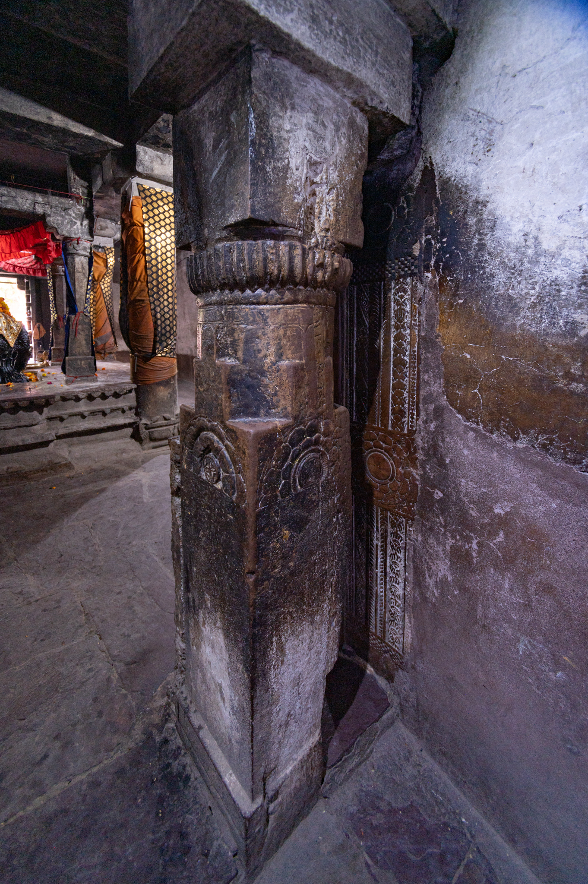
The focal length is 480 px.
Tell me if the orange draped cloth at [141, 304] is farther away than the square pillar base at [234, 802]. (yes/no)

Yes.

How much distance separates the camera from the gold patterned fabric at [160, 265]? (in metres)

3.41 meters.

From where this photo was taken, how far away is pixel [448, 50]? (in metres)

1.26 meters.

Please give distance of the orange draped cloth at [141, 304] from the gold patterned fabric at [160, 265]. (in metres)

0.31 meters.

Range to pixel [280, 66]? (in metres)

1.10 meters.

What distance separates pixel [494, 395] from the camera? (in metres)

1.26 meters.

